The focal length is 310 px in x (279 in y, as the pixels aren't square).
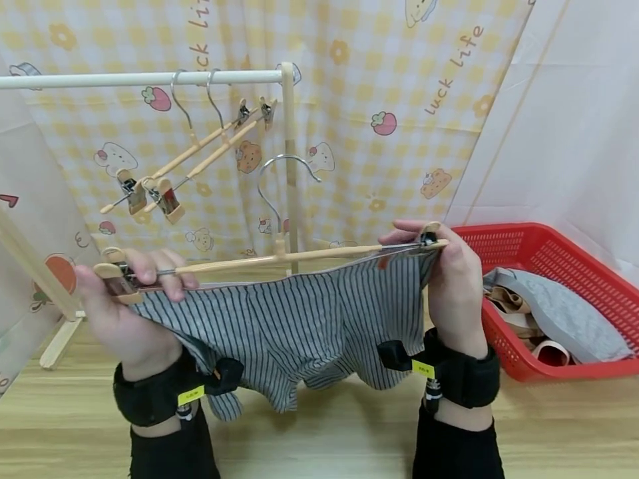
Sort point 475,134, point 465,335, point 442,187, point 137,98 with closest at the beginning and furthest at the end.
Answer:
point 465,335 < point 137,98 < point 475,134 < point 442,187

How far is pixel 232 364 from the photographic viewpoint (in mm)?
301

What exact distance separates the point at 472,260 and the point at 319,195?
399 millimetres

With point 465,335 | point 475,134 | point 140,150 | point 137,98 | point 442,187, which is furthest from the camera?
point 442,187

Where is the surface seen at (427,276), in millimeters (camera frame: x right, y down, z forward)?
(111, 42, 331)

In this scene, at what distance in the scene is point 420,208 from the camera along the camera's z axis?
660mm

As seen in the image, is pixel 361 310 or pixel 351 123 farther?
pixel 351 123

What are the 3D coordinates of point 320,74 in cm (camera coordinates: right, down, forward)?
(0.0, -30.2, 51.2)

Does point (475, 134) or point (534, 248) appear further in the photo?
point (534, 248)

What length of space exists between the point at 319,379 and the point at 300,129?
444 millimetres

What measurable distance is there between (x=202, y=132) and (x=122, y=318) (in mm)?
391

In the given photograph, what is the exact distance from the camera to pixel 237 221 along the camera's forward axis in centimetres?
64.2

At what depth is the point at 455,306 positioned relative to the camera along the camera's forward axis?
27.3 centimetres

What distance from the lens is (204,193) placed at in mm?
599

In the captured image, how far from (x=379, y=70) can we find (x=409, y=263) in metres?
0.34

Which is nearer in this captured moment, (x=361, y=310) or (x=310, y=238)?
(x=361, y=310)

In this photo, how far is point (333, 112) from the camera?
20.65 inches

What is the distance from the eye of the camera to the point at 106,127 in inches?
19.36

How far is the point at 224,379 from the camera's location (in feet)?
0.92

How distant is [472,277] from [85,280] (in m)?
0.30

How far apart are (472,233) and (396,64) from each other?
42.2 cm

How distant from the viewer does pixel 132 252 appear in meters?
0.22

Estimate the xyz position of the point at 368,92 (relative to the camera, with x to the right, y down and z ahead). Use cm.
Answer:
(7.5, -25.1, 48.4)
